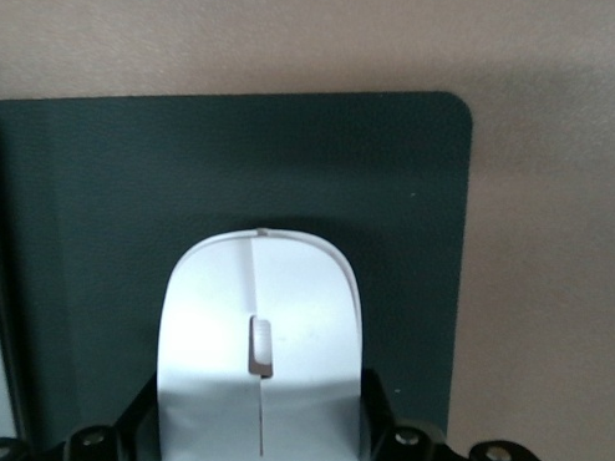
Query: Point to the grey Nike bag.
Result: not in the image
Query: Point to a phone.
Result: not in frame
